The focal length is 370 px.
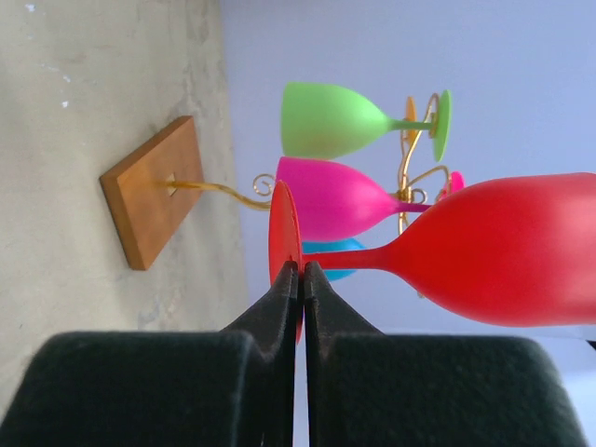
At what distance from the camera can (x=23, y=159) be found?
0.276 meters

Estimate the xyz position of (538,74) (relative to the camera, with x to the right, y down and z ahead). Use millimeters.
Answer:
(442, -291, 681)

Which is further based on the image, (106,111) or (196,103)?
(196,103)

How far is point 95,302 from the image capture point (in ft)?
1.204

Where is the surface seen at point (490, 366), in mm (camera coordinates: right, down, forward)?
(17, 12, 33)

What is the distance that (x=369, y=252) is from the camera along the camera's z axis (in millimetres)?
173

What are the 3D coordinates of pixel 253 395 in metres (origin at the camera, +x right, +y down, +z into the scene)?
(-0.006, 0.019, 0.041)

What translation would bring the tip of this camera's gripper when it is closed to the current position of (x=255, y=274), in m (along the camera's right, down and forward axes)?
(-0.128, 0.106, 0.827)

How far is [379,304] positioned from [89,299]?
2.439 feet

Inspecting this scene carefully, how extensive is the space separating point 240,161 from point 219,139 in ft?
0.388

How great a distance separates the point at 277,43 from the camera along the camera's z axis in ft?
2.313

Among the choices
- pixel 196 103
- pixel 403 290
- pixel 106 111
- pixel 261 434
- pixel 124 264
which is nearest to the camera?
pixel 261 434

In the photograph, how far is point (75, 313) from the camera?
33.9 cm

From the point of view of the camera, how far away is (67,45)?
31.3 cm

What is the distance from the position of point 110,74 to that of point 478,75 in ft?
2.092

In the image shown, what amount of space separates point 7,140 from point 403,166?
0.387 metres

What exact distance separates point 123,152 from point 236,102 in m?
0.409

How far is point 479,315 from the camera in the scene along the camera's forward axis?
0.540 ft

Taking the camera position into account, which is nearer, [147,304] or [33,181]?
[33,181]

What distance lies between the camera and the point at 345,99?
37.1cm

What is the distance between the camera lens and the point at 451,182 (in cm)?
33.7

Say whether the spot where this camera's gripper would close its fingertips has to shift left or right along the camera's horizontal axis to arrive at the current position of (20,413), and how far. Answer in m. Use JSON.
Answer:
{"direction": "left", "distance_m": 0.023}

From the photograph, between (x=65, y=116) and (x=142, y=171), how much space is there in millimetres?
101

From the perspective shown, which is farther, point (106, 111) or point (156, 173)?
point (156, 173)

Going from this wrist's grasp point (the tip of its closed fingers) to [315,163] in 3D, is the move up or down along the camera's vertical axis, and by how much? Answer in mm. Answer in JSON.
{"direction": "up", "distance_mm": 78}

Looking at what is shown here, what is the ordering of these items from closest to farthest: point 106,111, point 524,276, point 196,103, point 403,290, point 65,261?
point 524,276, point 65,261, point 106,111, point 196,103, point 403,290

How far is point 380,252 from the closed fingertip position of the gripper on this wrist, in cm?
4.4
